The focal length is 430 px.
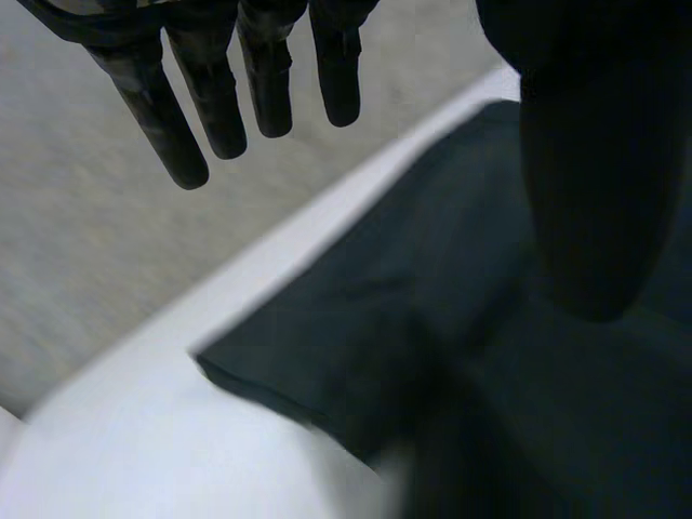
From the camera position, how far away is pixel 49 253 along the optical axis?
0.571 m

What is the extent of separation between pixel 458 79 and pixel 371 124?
0.183 metres

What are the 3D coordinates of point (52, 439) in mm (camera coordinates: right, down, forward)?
(-412, 247, 588)

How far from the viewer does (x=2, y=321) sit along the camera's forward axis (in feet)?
1.869

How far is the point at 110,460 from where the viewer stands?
0.480 m

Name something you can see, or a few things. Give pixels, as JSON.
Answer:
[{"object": "shorts", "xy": [434, 325]}]

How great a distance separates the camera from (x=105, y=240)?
59.2 cm

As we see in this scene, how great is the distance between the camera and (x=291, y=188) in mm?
670

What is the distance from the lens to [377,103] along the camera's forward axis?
0.688 meters

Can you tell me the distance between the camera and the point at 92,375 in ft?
2.042

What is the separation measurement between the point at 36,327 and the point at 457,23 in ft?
2.622

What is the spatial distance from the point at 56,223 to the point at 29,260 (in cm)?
6.1

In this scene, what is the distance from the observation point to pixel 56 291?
23.02 inches

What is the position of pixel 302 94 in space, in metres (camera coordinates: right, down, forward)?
(-0.068, -0.256, 0.643)

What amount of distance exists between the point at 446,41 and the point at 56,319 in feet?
2.424
